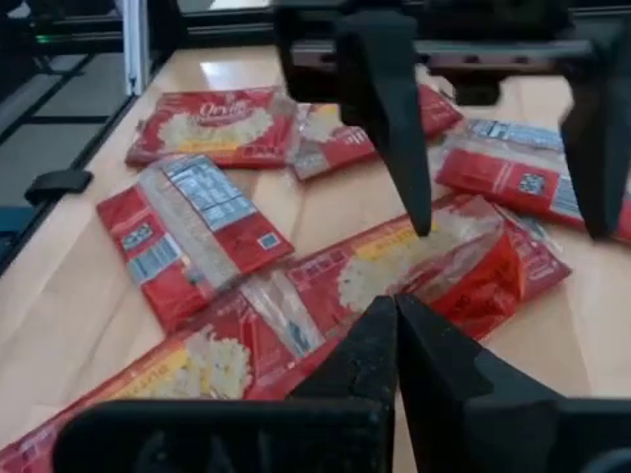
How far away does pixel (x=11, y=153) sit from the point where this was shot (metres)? 2.043 metres
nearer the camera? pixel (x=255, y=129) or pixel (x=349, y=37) pixel (x=349, y=37)
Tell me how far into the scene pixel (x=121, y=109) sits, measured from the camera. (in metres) 0.497 metres
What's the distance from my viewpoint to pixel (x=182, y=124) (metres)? 0.432 metres
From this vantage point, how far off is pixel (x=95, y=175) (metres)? 0.421 metres
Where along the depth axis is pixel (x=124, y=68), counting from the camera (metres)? 0.525 metres
